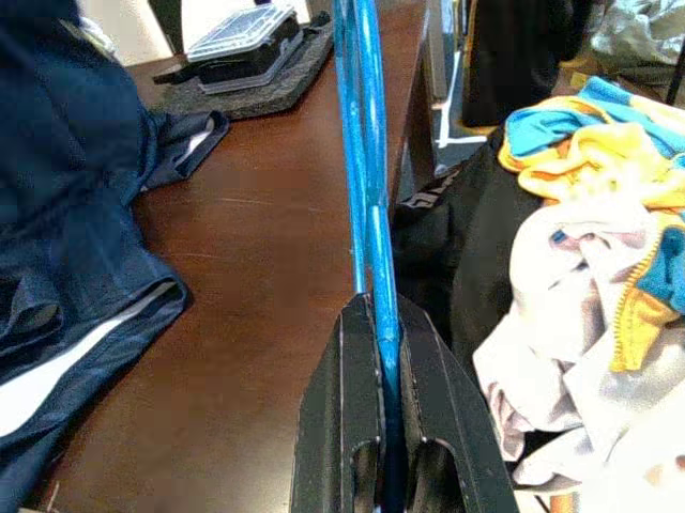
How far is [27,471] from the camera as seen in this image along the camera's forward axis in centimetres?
19.9

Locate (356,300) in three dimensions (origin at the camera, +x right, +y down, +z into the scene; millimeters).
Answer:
(3, 11, 94)

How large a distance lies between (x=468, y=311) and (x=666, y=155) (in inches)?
7.25

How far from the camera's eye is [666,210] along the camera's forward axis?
283mm

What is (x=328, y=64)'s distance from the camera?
0.508 m

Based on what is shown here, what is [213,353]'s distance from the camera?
0.235 meters

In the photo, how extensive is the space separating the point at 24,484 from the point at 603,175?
1.290ft

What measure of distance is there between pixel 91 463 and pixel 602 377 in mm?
279

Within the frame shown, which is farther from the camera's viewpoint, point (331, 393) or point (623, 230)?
point (623, 230)

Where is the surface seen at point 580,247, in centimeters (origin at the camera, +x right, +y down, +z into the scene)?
(15.8, -0.2, 28.9)

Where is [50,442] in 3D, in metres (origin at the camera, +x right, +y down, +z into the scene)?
(-0.141, 0.093, 0.209)

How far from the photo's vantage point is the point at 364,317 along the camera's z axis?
8.9 centimetres

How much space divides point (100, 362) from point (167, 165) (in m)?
0.238

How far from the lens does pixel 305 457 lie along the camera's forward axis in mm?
67

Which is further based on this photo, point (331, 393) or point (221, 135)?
point (221, 135)

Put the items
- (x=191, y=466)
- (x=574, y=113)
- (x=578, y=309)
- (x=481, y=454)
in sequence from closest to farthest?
1. (x=481, y=454)
2. (x=191, y=466)
3. (x=578, y=309)
4. (x=574, y=113)

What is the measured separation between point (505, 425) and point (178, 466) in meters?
0.209

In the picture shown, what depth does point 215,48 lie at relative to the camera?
0.480m

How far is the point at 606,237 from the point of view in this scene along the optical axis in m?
0.280

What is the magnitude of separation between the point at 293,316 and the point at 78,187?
257mm

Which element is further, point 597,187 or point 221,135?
point 221,135

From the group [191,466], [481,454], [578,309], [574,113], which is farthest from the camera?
[574,113]

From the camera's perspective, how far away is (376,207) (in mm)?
95
